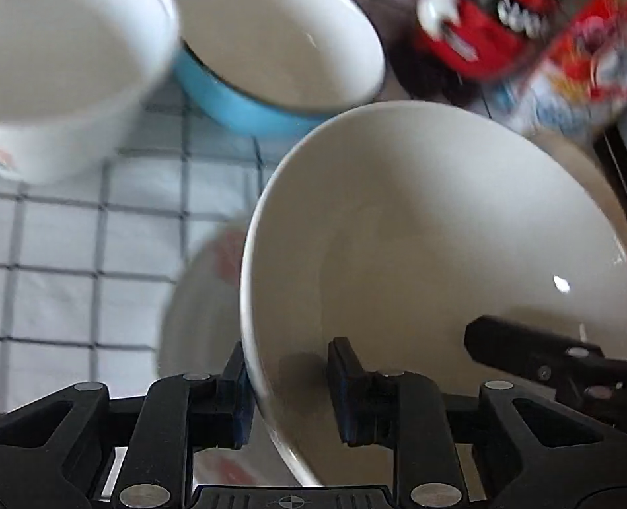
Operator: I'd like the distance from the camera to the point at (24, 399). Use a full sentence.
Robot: The point at (24, 399) has a depth from the camera of 20.6 cm.
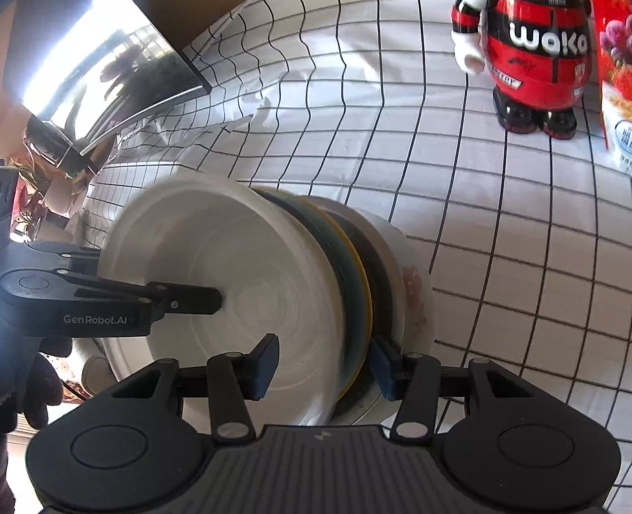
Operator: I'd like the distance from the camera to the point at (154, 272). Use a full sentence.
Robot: The point at (154, 272) has a depth from the camera of 16.2 cm.
